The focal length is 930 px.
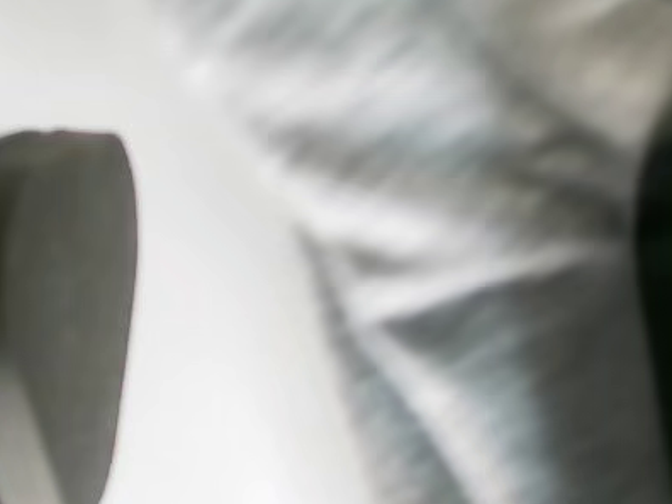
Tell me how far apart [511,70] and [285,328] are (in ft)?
0.165

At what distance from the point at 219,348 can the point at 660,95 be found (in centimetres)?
7.3

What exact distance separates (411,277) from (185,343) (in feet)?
0.122

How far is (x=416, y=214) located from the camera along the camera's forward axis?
12.9cm

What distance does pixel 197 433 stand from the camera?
0.142m

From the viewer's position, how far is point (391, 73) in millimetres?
129

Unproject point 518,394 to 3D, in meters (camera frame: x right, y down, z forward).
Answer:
(0.025, 0.020, 0.127)

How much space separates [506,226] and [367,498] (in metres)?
0.046

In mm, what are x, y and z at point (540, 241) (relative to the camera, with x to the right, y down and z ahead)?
(28, -1, 125)

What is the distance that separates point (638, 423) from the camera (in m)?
0.124

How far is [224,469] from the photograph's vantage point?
5.56 inches

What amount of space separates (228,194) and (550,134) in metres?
0.050

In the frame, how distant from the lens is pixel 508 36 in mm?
125

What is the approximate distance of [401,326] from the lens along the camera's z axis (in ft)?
0.431

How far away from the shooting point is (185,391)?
0.468 feet

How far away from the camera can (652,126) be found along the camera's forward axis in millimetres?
119

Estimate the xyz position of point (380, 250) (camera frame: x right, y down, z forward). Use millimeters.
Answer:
(7, 0, 131)
